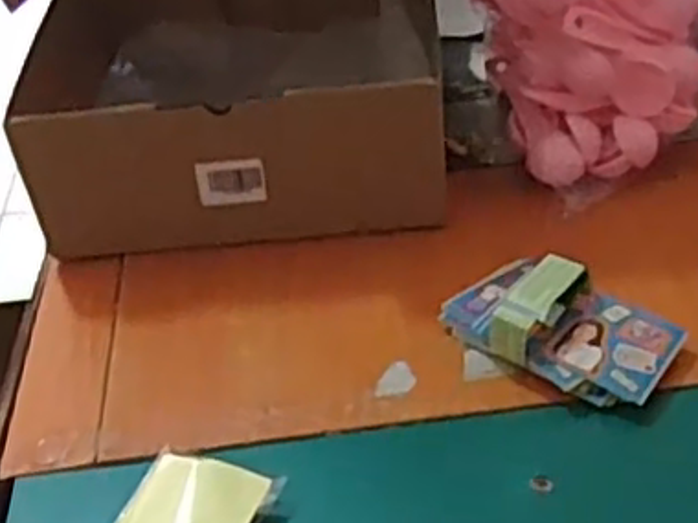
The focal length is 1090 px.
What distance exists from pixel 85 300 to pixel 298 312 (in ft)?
0.449

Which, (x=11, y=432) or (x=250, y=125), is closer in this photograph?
(x=11, y=432)

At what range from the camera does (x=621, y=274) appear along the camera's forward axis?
62.4 centimetres

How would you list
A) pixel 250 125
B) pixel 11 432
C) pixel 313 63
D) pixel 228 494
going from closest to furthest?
1. pixel 228 494
2. pixel 11 432
3. pixel 250 125
4. pixel 313 63

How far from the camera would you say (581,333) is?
566 mm

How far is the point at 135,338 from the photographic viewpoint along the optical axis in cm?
61.8

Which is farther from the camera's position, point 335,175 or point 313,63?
point 313,63

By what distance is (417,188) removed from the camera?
0.656 metres

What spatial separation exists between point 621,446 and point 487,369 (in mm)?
80

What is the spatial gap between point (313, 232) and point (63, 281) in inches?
6.23

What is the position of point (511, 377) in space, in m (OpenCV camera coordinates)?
(0.084, 0.060, 0.563)

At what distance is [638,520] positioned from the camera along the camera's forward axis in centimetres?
49.0

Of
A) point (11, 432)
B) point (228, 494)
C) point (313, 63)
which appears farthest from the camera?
point (313, 63)

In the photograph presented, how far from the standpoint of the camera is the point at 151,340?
614mm

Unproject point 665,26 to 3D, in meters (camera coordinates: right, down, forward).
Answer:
(0.204, -0.152, 0.697)

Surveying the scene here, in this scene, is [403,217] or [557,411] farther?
[403,217]

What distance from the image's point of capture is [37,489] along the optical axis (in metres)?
0.526

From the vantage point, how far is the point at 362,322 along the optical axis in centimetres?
60.5

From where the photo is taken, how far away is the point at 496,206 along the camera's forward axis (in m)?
0.682

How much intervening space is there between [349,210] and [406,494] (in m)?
0.205

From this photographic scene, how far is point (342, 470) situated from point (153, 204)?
0.738ft

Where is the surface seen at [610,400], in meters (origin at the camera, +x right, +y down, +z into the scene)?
(0.129, 0.069, 0.540)

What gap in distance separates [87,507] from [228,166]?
226 mm
